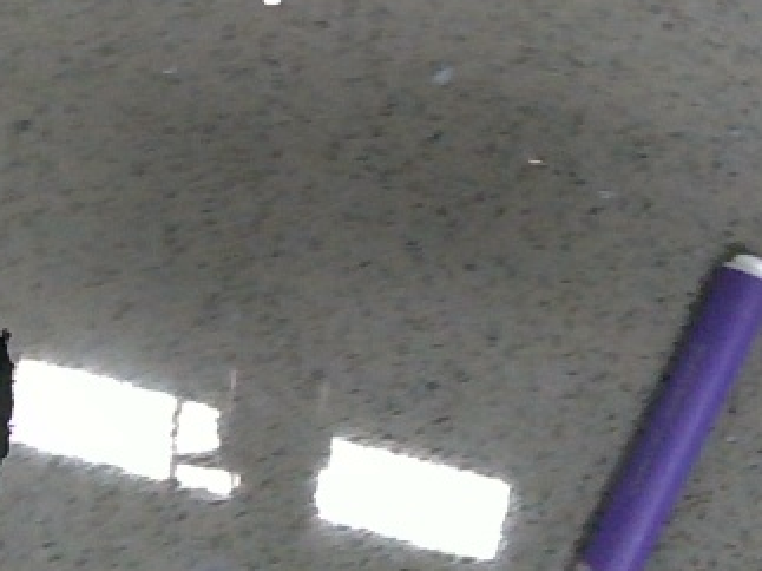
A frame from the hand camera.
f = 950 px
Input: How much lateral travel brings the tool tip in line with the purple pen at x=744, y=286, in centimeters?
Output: 11.3 centimeters to the right
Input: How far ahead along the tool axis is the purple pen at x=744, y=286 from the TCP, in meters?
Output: around 0.134 meters
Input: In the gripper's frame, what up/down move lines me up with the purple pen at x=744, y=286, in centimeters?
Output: 8.9 centimeters down
